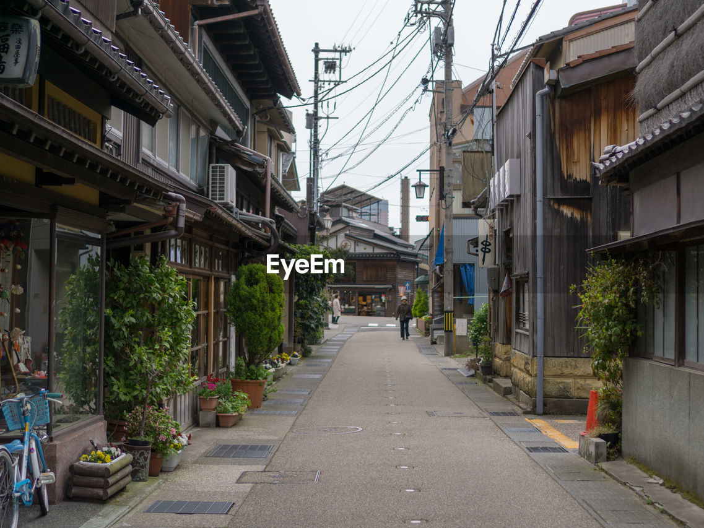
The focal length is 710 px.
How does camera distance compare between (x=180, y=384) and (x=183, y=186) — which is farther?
(x=183, y=186)

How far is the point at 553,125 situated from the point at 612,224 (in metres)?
2.22

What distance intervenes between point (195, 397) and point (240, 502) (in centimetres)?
491

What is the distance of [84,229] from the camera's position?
771 cm

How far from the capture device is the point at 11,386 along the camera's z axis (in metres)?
6.91

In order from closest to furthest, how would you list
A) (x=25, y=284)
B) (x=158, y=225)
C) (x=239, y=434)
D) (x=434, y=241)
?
(x=25, y=284)
(x=158, y=225)
(x=239, y=434)
(x=434, y=241)

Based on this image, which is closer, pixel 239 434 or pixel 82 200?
pixel 82 200

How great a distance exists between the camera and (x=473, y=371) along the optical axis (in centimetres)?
2084

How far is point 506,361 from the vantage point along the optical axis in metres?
17.6

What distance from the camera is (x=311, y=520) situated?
6810 millimetres

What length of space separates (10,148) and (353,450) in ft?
21.5

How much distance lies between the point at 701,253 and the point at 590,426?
11.7ft

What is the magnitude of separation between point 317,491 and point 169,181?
6439 millimetres

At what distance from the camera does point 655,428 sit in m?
8.16

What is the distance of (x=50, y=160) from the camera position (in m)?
6.01

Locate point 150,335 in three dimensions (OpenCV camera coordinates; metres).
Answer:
(-2.50, 0.89, 8.82)

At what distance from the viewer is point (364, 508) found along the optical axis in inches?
285

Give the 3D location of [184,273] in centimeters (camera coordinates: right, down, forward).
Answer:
(-263, 16, 1121)

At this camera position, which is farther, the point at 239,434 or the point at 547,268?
the point at 547,268

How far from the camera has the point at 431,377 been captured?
20270mm

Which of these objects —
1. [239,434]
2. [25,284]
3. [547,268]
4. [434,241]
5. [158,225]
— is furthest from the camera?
[434,241]

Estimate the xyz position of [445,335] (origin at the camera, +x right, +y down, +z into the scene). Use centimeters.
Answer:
(366, 281, 2763)

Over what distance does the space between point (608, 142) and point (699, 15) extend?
5941mm
